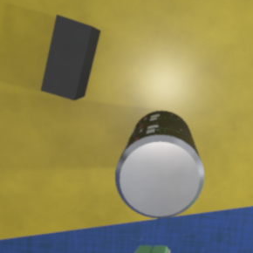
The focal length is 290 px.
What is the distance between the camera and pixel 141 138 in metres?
0.211

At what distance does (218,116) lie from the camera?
314mm

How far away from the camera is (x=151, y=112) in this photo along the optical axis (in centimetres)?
32.4

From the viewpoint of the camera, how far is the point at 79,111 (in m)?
0.335

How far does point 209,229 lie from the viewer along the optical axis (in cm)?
34.5

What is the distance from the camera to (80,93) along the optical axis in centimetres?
31.0

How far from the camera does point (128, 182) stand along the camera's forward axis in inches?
8.42

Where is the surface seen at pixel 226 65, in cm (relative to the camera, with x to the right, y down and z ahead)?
(10.9, -6.6, 30.2)

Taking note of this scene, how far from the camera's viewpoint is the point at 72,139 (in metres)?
0.342

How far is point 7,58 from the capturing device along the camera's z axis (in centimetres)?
33.3
